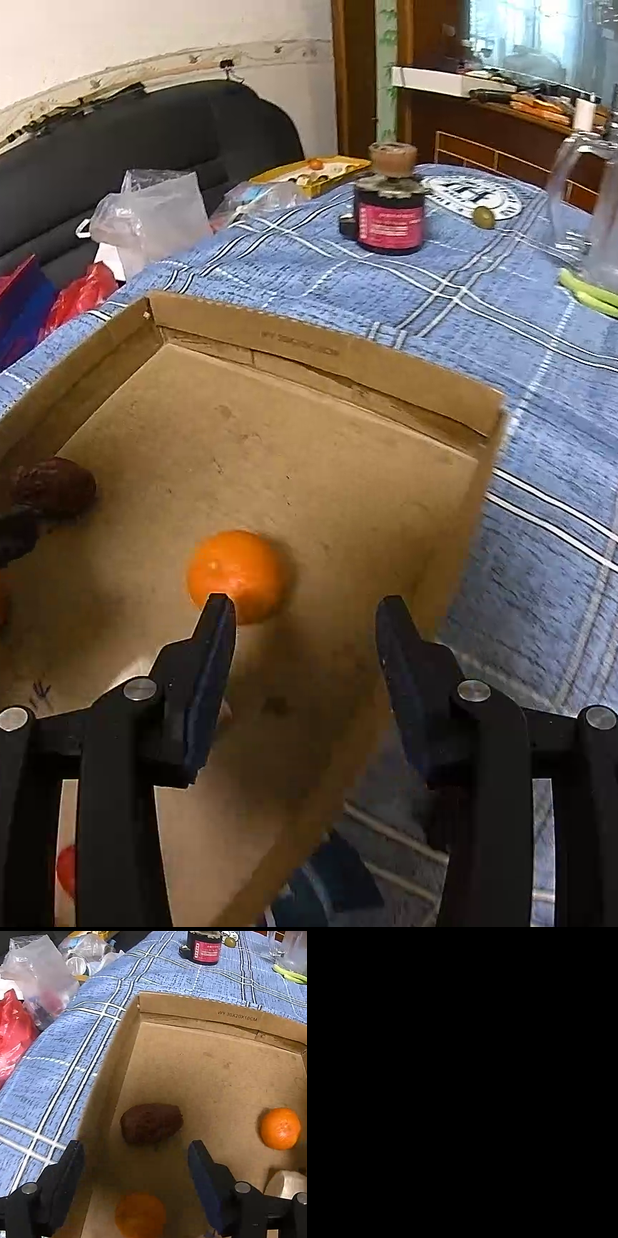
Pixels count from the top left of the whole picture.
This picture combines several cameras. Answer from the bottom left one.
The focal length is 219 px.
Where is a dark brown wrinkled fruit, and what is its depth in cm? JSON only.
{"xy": [150, 1124], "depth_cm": 14.4}
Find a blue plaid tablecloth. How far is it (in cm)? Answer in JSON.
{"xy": [52, 1075], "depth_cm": 18.4}
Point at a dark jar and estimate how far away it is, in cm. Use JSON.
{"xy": [203, 947], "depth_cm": 27.6}
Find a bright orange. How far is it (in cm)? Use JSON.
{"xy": [280, 1128], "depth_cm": 13.7}
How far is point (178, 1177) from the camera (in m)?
0.144
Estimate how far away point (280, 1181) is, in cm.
11.5
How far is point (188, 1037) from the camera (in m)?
0.214
